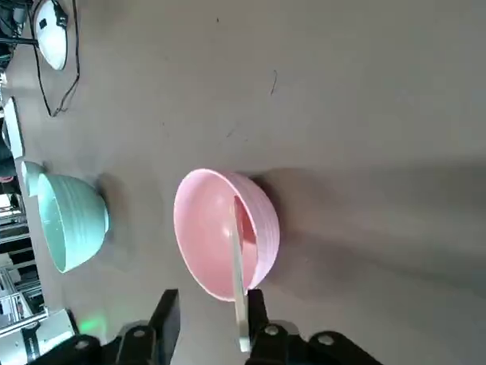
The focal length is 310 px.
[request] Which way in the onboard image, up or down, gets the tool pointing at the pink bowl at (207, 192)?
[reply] up
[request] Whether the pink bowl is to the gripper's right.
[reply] No.
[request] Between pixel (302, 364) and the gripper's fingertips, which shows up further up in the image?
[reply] The gripper's fingertips.
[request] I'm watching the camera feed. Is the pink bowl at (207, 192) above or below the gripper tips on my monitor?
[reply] Above.
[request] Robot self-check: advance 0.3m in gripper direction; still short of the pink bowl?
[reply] No.
